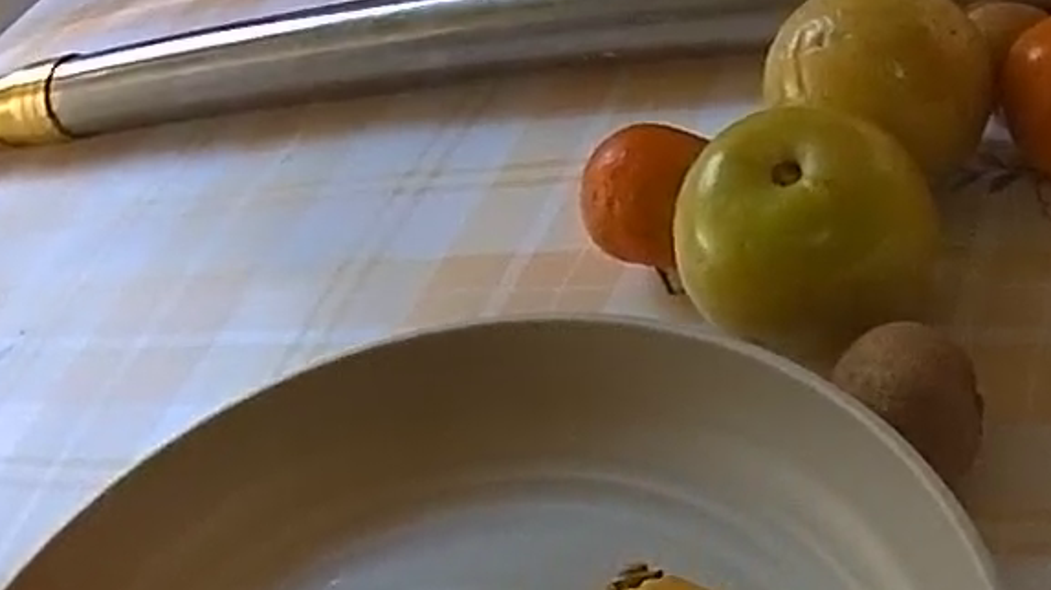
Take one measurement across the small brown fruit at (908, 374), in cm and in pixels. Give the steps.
True size ≈ 2.5 cm
Endpoints: (864, 335), (981, 439)
Size in the image = √((981 - 864)² + (439 - 335)²) = 157 px
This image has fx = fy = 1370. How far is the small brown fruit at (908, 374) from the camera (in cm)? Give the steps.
Distance from the camera = focal length × true size / size in the image = 1370 × 2.5 / 157 = 21.8 cm
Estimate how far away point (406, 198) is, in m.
0.343
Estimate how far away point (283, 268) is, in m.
0.340
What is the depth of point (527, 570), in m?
0.235
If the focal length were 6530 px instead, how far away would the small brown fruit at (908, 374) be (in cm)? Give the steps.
Distance from the camera = focal length × true size / size in the image = 6530 × 2.5 / 157 = 104.0 cm
